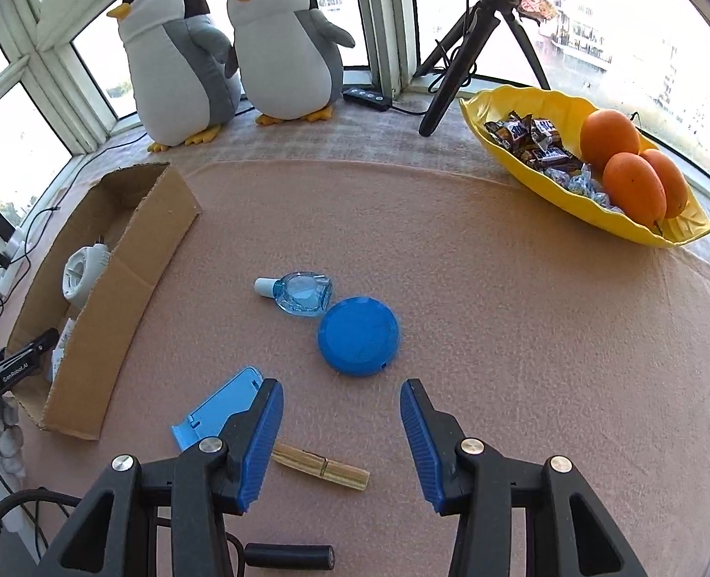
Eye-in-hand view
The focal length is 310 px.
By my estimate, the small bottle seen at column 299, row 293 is 0.200 m from the camera.
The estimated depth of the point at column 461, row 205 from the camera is 0.239 m.
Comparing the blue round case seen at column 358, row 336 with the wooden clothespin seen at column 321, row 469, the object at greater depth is the blue round case.
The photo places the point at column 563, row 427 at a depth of 0.146 m.
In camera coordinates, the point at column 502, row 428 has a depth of 0.154 m.
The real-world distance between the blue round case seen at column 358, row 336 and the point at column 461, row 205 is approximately 0.143 m.
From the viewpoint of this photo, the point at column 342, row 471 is 0.145 m away.
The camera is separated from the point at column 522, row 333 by 0.181 m.
